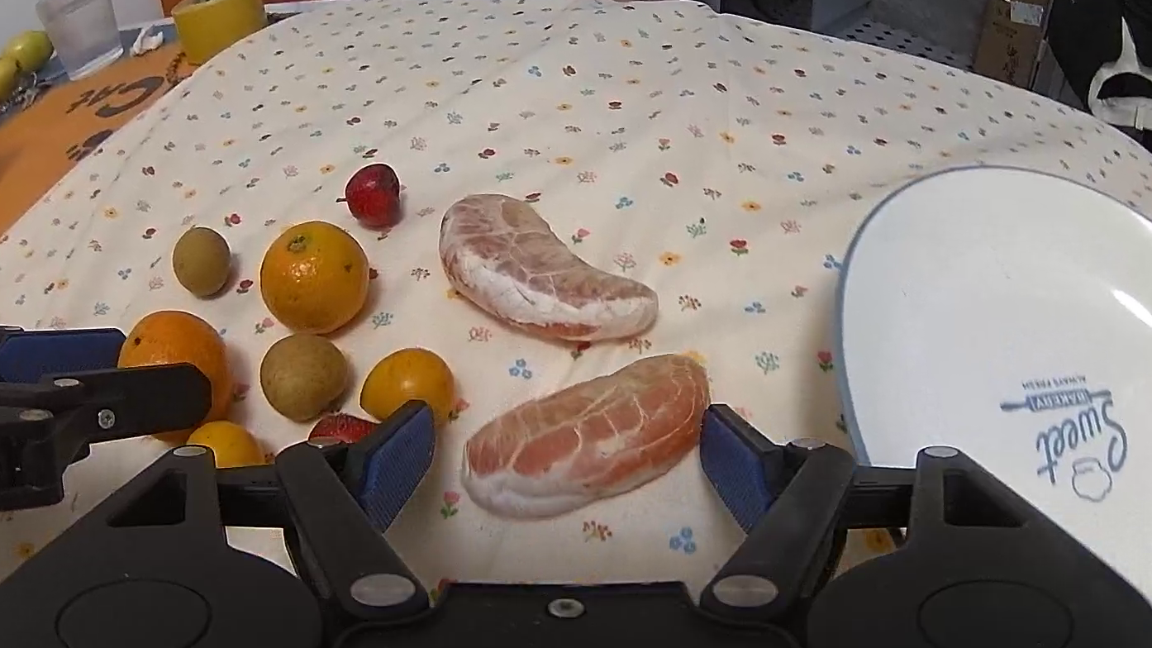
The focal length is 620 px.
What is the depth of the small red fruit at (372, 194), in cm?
25.2
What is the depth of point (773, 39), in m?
0.368
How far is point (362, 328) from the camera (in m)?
0.204
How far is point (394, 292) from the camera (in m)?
0.217
